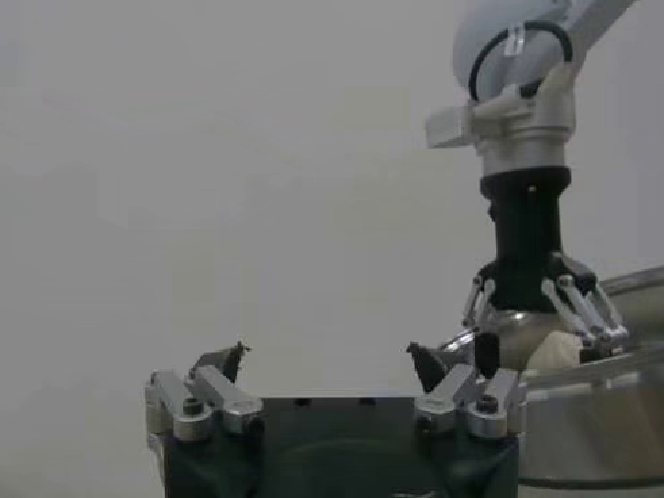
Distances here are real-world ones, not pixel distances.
How far is pixel (501, 89) from pixel (85, 182)? Roughly 0.600 meters.
How far is pixel (464, 282) from pixel (22, 433)? Roughly 0.714 meters.
How far is pixel (651, 417) from pixel (125, 387)? Roughly 0.645 meters.
Need depth of pixel (85, 182) from the camera. The camera is 0.662 meters from pixel (85, 182).
Tell me if pixel (651, 417) is nearer to the camera than 0.5 meters. Yes or no? yes
